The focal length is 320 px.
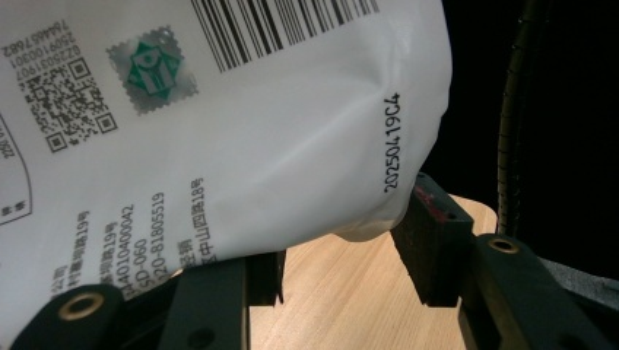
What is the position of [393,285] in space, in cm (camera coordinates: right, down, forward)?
(6.8, 9.0, 25.8)

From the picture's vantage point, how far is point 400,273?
27.0cm

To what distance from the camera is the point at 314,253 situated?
0.291 metres

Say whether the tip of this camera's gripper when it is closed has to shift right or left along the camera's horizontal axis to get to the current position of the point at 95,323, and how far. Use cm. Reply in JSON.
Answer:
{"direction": "left", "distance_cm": 4.4}

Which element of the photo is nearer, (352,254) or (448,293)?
(448,293)

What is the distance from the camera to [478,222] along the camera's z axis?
0.335 meters

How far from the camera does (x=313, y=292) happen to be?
25.1 centimetres

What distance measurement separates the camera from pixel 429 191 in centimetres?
8.6

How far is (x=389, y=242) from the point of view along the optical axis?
305 millimetres

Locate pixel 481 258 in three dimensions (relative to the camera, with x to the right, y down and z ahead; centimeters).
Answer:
(3.6, 1.8, 6.6)

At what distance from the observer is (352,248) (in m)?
0.297

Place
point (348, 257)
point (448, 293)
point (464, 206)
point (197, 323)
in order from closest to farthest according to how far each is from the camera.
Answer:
point (197, 323), point (448, 293), point (348, 257), point (464, 206)

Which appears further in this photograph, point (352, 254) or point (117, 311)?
point (352, 254)

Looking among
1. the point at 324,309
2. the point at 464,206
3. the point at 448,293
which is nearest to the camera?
the point at 448,293

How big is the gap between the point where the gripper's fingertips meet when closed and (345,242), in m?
0.200

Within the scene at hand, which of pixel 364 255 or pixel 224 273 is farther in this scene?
pixel 364 255

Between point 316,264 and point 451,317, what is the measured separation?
11.2 cm

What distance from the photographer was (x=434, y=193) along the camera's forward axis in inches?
3.32

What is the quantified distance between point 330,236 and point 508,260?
25.1cm

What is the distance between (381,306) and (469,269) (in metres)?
0.187

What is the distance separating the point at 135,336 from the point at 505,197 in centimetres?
21.8

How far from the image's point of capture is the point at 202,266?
0.204ft

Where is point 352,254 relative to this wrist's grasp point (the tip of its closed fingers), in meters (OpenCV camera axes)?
(0.029, 0.065, 0.176)

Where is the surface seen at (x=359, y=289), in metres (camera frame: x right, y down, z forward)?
(0.040, 0.092, 0.255)

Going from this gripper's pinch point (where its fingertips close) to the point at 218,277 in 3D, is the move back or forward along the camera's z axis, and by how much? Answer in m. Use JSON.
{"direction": "back", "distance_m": 0.054}
